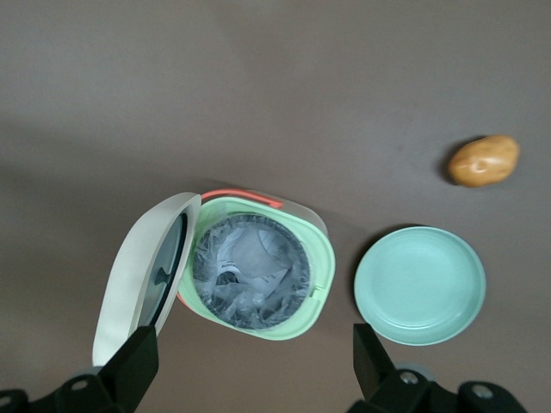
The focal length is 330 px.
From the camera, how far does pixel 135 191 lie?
58.2 centimetres

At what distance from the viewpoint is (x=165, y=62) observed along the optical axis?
0.55m

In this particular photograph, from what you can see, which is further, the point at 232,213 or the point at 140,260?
the point at 232,213

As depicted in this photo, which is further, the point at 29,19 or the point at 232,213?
the point at 29,19

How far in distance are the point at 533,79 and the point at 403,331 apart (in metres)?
0.44

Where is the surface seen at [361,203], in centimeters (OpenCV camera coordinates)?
(13.3, -0.6, 54.1)

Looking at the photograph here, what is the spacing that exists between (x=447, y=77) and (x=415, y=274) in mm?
311

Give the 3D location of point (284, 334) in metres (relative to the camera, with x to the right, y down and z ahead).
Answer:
(0.006, 0.152, 0.394)

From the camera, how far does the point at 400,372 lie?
9.8 cm

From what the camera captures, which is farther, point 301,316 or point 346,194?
point 346,194

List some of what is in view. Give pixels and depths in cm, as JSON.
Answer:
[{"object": "dark inner pot", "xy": [250, 270], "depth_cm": 38.2}]

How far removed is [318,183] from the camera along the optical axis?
54.4 centimetres

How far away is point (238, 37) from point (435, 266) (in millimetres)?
487

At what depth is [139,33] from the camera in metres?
0.54

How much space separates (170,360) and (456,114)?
655 millimetres

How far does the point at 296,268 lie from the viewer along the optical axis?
0.38m

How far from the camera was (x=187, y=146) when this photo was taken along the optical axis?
22.07 inches

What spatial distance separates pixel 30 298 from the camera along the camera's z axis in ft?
2.09
